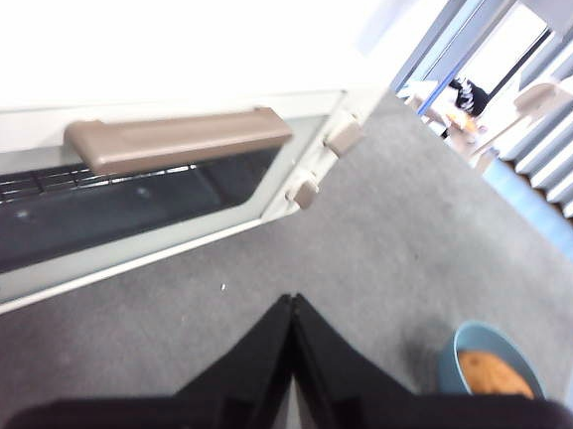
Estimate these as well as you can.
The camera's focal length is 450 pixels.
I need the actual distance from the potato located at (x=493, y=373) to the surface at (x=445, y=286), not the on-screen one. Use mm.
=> 169mm.
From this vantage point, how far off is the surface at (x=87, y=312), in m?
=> 0.356m.
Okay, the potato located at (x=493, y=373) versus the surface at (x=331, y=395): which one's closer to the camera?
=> The surface at (x=331, y=395).
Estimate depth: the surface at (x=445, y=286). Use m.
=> 0.591m.
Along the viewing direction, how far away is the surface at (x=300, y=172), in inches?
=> 16.7in.
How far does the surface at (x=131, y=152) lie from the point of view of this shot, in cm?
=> 22.2cm.
